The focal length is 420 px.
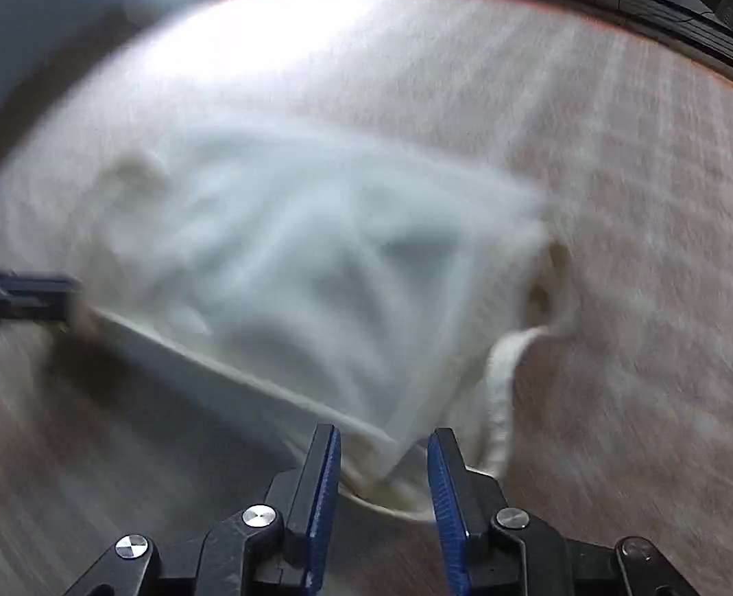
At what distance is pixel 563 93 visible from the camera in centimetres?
23.1

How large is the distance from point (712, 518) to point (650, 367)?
68 millimetres

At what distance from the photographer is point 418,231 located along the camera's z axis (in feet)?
0.483

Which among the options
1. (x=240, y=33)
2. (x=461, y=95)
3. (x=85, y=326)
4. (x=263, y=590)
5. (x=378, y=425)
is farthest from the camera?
(x=240, y=33)

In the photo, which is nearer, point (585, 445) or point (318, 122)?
point (585, 445)

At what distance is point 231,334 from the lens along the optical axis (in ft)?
0.462

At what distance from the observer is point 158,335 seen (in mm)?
150

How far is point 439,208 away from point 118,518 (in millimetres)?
181

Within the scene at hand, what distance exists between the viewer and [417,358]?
12.5 cm

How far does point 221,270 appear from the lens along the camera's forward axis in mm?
158

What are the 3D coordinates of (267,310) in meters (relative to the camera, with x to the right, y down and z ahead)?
(-0.034, 0.004, 0.141)

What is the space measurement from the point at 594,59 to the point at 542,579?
1.121 feet

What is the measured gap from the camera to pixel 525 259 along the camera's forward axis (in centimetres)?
13.8

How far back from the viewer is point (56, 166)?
316 millimetres

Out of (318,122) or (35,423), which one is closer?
(35,423)

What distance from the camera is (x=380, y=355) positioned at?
0.127 meters

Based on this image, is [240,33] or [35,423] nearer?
[35,423]

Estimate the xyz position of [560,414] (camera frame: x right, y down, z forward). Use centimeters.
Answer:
(6.8, 4.0, 13.2)

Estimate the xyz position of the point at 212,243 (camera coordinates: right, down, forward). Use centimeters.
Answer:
(-6.4, -2.3, 16.8)

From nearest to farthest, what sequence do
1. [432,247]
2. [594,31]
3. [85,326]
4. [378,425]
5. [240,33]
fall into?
[378,425] → [432,247] → [85,326] → [594,31] → [240,33]

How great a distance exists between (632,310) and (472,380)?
0.083 meters

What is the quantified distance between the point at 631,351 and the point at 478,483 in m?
0.098

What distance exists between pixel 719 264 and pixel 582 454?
0.420 feet
